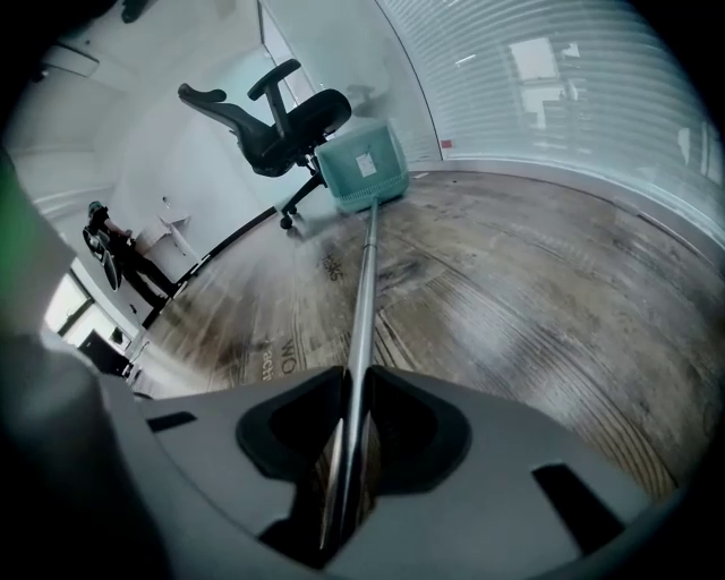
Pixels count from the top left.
<question>What distance is the teal pan at (363,169) from the camera at in cm? No need to be exact. Return JSON.</question>
<answer>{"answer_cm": 45}</answer>
<question>Is the point at (414,215) further back in the scene than the point at (390,265)? Return JSON.</question>
<answer>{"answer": true}</answer>
<question>Looking at this photo, is the point at (330,301) or the point at (499,332) farther from where the picture was taken? Return JSON.</question>
<answer>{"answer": "point at (330,301)"}</answer>
<question>What's the camera depth reading for the point at (223,381) in cm? No need to be exact. Return JSON.</question>
<answer>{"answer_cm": 20}</answer>
